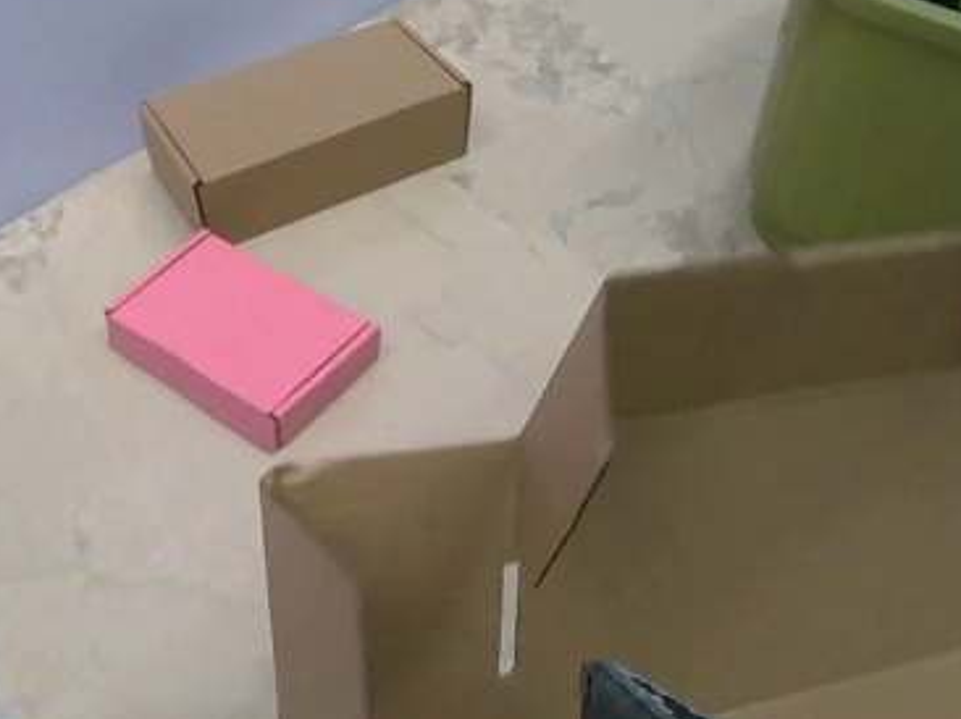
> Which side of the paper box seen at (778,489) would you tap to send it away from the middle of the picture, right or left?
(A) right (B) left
B
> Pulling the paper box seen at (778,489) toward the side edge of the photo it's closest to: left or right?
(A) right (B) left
A
